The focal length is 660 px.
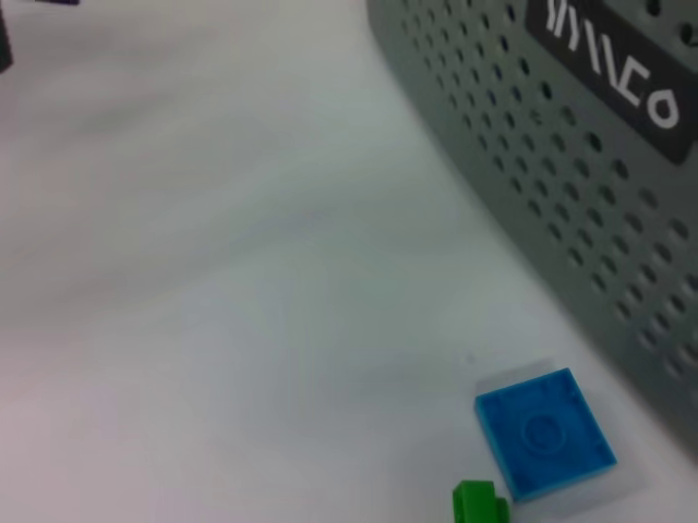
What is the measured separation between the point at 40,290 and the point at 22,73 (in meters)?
0.12

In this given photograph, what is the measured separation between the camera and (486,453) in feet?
0.70

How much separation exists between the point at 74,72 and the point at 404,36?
16.5 centimetres

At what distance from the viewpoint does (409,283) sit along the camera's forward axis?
24.6 centimetres

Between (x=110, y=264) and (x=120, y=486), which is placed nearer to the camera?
(x=120, y=486)

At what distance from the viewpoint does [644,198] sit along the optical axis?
164 millimetres

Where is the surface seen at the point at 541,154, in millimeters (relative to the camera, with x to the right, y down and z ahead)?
(55, -33, 195)

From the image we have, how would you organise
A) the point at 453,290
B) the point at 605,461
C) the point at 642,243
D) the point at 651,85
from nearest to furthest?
the point at 651,85 < the point at 642,243 < the point at 605,461 < the point at 453,290

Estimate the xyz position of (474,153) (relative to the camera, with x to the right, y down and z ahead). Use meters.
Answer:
(0.042, -0.039, 0.233)

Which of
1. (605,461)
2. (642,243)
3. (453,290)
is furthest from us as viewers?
(453,290)

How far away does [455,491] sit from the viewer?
0.20m

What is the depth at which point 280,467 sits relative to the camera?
8.42 inches

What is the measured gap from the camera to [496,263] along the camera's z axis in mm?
249

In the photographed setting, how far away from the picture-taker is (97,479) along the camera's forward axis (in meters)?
0.21

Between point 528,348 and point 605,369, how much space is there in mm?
26

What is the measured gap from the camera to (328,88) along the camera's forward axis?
11.86 inches

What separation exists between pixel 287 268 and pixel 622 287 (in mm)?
120

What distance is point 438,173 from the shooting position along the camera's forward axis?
273 mm

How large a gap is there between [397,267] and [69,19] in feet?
0.72

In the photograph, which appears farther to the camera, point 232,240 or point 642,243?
point 232,240

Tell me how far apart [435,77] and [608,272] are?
0.306 ft

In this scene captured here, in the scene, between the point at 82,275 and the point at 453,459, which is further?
the point at 82,275

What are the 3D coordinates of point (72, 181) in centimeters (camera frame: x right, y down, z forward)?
(-11.9, -3.5, 28.1)
